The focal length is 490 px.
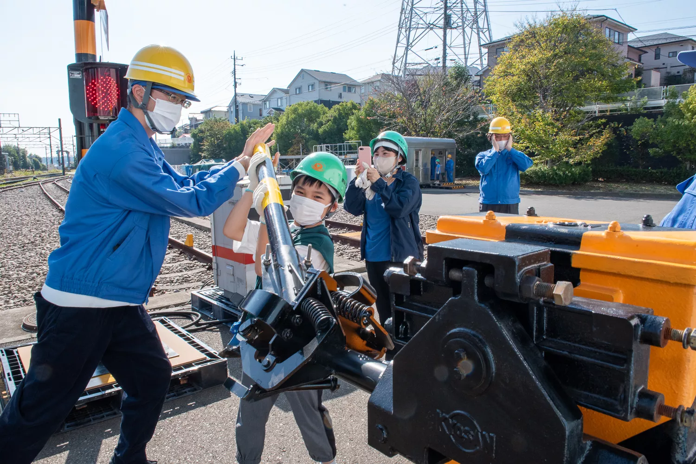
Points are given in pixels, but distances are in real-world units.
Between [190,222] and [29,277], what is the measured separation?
5466mm

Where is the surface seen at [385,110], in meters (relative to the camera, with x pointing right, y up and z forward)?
(2.73, 8.76, 35.28)

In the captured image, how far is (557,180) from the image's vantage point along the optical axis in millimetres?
25656

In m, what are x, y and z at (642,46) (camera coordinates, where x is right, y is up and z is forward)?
(32.72, 20.63, 54.41)

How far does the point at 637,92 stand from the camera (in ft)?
111

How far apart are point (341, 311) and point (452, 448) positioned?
1.72ft

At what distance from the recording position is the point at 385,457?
2914 millimetres

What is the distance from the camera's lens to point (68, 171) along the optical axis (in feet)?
247

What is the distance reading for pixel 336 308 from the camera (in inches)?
58.9

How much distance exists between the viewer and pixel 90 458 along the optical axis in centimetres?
291

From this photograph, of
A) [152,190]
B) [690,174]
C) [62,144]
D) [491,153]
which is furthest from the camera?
[62,144]

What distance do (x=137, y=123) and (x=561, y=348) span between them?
2242 mm

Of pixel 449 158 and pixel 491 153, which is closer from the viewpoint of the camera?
pixel 491 153

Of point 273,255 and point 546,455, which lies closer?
point 546,455

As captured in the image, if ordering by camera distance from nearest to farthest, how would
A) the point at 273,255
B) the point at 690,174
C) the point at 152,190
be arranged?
the point at 273,255 → the point at 152,190 → the point at 690,174

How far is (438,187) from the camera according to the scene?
1029 inches

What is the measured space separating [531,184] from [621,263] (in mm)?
27333

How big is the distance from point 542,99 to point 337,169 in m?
28.1

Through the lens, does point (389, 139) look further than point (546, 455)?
Yes

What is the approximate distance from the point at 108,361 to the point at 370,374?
1787 mm

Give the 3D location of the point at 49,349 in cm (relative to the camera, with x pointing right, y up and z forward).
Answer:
(-136, -54, 223)

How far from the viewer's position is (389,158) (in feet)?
14.2

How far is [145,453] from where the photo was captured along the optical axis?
2633 mm
